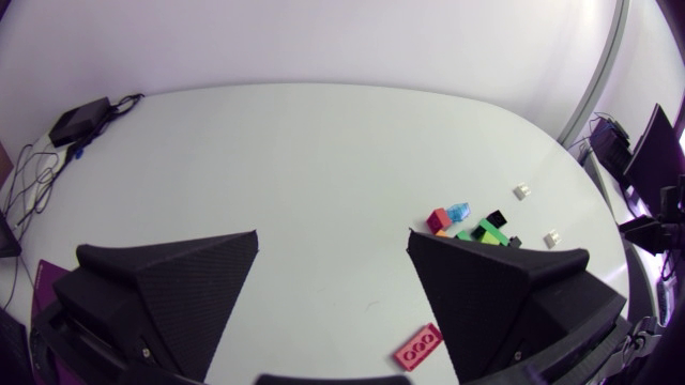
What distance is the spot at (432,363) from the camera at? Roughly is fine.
About 21 centimeters

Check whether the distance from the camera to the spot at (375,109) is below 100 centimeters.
Yes

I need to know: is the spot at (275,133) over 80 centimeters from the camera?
No

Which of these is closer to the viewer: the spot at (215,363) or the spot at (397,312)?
The spot at (215,363)

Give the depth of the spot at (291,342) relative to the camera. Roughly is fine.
About 23 centimeters

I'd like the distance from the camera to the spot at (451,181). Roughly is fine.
About 43 centimeters

